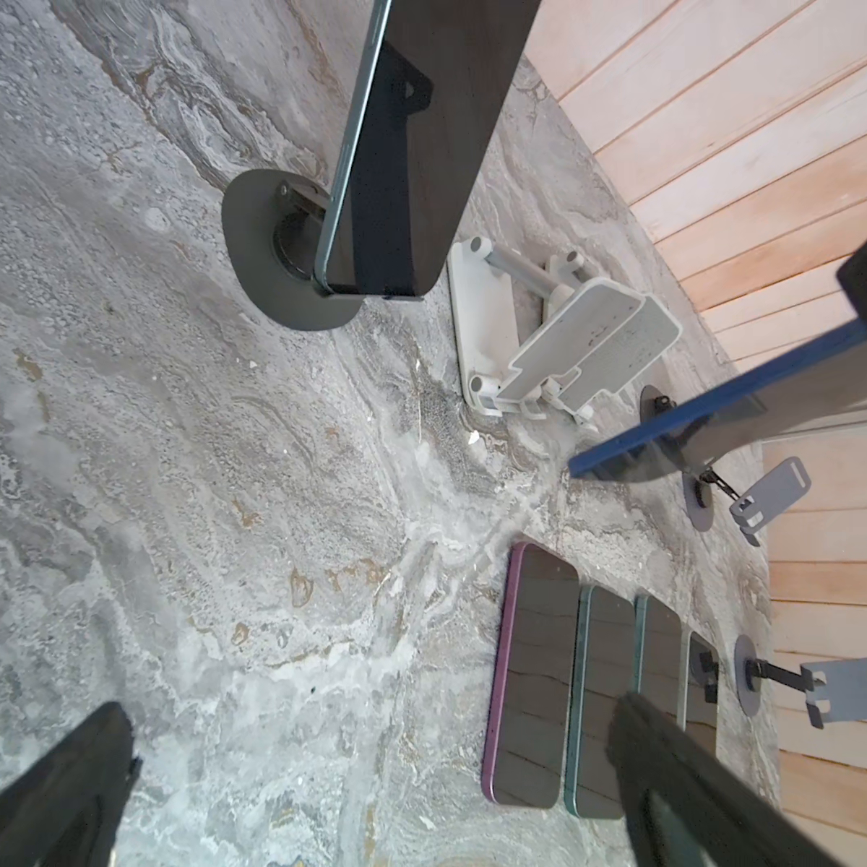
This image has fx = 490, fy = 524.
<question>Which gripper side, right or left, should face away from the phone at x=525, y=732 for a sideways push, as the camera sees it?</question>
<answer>left</answer>
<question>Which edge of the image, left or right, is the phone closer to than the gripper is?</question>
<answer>right</answer>
